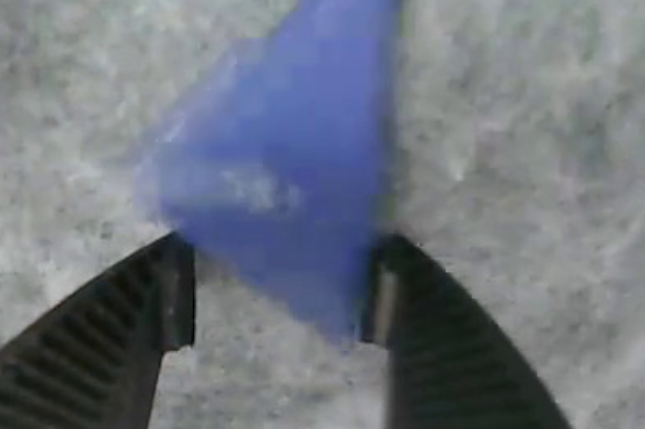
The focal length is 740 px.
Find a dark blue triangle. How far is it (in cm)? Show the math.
Location: (263, 167)
Edges: (185, 98), (388, 133)
Apparent span = √((388 - 185)² + (133 - 98)²) = 206 px
True span ≈ 3.0 cm
Depth = focal length × true span / apparent span = 740 × 3.0 / 206 = 10.8 cm
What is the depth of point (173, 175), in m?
0.114
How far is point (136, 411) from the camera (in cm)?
9.8
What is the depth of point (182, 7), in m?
0.102
